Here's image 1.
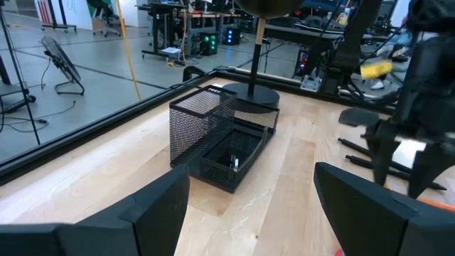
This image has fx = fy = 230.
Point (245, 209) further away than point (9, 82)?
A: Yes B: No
B: No
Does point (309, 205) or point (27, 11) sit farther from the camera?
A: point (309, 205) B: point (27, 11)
B: point (27, 11)
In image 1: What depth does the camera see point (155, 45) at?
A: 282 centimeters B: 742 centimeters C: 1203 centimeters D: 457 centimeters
D: 457 centimeters
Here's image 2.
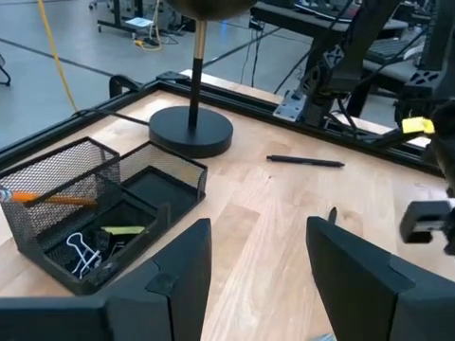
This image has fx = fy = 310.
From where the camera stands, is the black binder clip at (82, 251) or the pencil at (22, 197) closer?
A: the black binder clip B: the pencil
B: the pencil
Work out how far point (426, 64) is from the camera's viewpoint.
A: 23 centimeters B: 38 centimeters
B: 38 centimeters
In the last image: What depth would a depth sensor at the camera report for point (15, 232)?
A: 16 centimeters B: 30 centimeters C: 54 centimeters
B: 30 centimeters
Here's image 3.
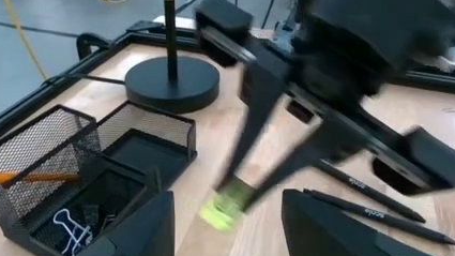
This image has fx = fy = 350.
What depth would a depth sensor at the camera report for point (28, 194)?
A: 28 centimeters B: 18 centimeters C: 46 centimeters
A: 28 centimeters
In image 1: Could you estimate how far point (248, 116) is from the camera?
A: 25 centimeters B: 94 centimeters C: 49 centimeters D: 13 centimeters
C: 49 centimeters
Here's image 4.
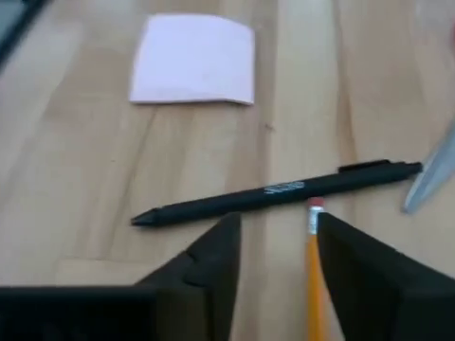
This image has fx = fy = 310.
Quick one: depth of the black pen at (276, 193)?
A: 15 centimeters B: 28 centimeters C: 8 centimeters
A: 15 centimeters
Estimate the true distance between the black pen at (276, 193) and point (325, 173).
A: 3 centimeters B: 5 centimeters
A: 3 centimeters
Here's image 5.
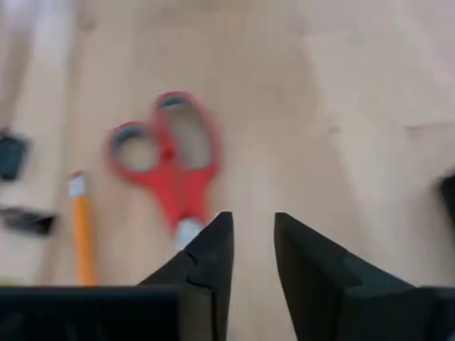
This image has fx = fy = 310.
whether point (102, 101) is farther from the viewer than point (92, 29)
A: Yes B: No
B: No
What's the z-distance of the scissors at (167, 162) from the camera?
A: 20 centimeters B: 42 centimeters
A: 20 centimeters
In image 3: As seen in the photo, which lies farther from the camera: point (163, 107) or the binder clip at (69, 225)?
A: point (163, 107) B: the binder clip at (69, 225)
A: point (163, 107)
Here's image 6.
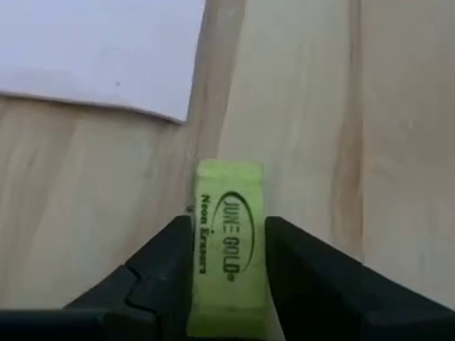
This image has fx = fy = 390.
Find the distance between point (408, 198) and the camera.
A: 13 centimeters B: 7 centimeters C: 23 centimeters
A: 13 centimeters
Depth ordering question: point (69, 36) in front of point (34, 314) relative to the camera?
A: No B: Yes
A: No
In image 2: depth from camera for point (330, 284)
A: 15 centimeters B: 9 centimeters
B: 9 centimeters
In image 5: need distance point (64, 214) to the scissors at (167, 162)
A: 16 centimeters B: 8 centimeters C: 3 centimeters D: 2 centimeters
B: 8 centimeters
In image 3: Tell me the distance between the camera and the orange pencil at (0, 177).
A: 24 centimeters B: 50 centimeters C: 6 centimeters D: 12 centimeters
A: 24 centimeters
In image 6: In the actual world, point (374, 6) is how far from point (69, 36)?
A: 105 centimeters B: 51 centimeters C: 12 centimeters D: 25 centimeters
C: 12 centimeters
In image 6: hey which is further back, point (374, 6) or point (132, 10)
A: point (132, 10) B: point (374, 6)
B: point (374, 6)
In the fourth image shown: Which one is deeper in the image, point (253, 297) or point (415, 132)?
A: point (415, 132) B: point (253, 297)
A: point (415, 132)
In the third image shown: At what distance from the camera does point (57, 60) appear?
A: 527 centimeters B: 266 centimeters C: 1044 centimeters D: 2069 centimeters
B: 266 centimeters
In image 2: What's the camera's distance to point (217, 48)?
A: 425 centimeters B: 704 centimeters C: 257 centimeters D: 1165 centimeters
A: 425 centimeters
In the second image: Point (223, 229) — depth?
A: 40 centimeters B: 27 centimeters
A: 40 centimeters
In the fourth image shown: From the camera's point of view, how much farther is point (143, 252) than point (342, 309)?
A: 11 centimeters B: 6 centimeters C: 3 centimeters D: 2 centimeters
B: 6 centimeters
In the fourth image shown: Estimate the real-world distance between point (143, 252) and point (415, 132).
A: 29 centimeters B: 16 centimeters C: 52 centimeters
B: 16 centimeters
